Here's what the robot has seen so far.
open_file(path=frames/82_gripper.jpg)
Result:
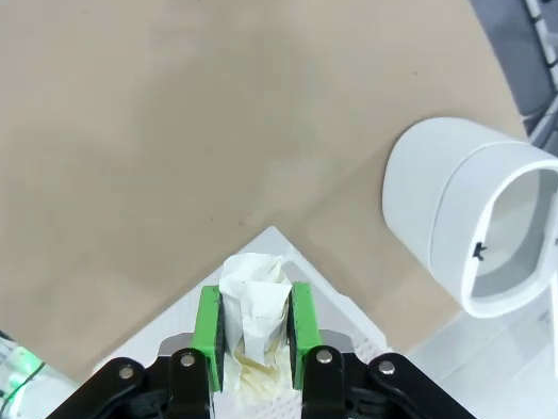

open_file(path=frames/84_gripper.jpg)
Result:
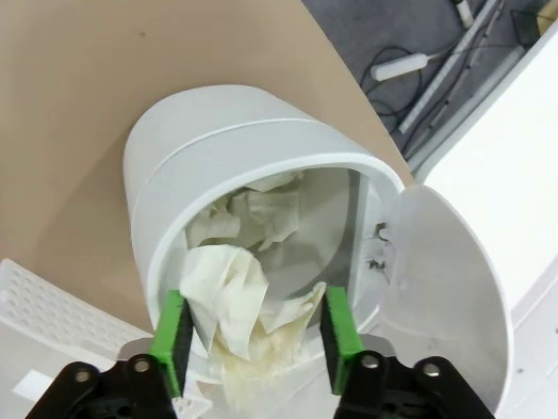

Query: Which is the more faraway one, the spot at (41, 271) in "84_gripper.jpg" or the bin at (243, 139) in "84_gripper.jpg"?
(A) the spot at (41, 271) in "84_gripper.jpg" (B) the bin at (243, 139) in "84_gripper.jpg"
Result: (A)
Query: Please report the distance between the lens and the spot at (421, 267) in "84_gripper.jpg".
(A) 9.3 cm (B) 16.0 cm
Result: (B)
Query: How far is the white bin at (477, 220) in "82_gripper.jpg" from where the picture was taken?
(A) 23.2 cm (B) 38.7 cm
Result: (A)
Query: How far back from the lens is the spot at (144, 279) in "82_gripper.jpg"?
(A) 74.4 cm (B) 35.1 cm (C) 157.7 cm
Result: (B)
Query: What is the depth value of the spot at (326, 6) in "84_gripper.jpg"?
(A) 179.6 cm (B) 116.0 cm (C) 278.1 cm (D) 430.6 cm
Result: (B)
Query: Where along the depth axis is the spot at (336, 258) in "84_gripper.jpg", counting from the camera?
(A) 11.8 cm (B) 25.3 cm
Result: (B)
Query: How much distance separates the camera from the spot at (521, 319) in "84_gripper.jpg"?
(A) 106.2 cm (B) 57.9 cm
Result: (A)
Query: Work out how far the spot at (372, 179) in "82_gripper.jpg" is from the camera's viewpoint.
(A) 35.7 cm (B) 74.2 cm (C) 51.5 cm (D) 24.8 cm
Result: (A)
